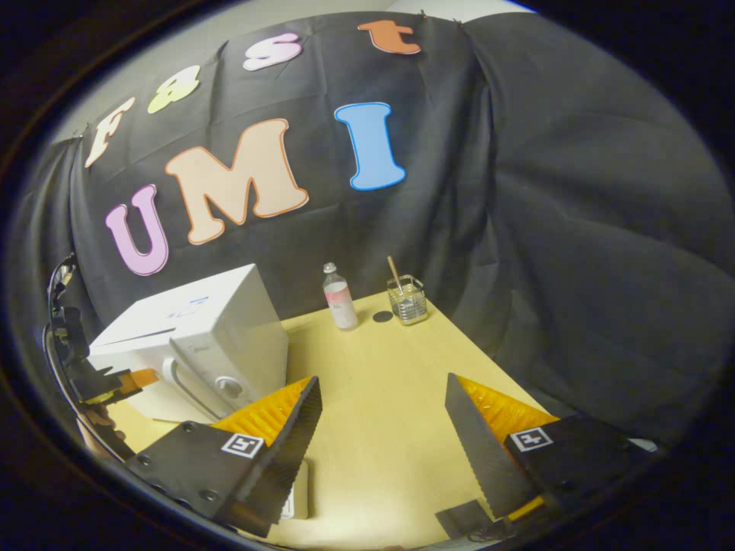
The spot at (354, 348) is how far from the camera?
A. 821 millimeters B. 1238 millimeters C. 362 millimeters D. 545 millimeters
D
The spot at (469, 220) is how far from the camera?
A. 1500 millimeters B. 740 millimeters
B
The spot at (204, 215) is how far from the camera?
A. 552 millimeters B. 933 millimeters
A
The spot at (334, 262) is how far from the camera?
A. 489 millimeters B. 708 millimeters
B
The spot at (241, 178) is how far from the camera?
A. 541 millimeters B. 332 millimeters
A
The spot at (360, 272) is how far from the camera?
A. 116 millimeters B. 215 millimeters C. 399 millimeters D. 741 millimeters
D
